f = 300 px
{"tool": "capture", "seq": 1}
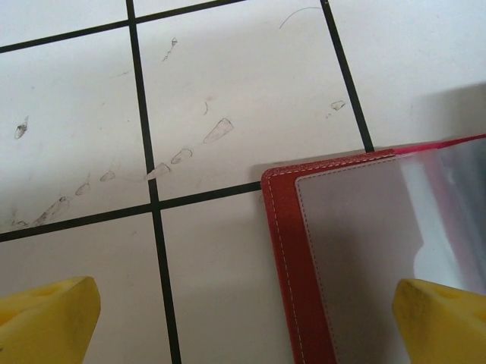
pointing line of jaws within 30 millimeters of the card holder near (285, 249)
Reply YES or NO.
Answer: YES
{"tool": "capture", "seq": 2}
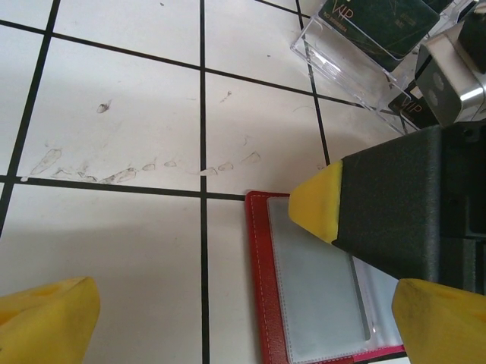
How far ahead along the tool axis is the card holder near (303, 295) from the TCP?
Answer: around 62 millimeters
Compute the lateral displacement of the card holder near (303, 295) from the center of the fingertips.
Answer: 36 millimeters right
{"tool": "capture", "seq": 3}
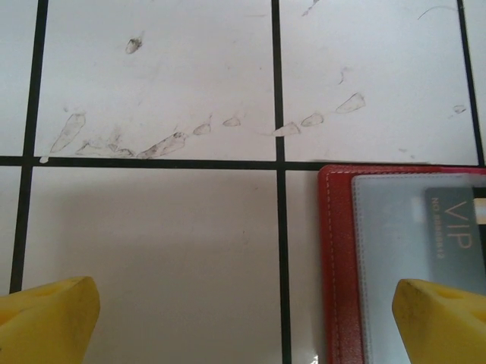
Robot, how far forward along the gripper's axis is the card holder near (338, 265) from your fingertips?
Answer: around 25 millimeters
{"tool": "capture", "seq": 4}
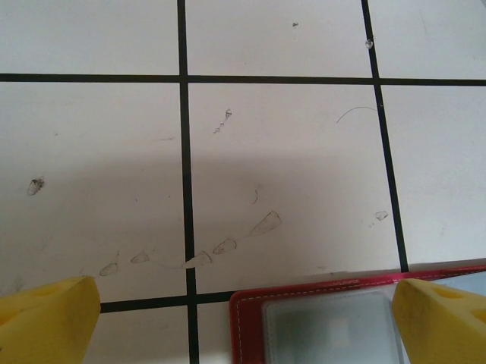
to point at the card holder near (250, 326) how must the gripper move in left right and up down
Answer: 2 millimeters right and 38 millimeters down
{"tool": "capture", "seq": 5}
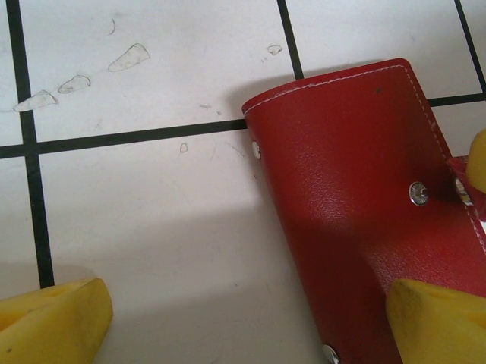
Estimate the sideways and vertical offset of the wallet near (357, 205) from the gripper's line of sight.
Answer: 37 millimeters right and 22 millimeters up
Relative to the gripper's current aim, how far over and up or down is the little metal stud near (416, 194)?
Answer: 60 millimeters right and 22 millimeters up
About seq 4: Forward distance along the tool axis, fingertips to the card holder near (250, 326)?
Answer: around 18 millimeters
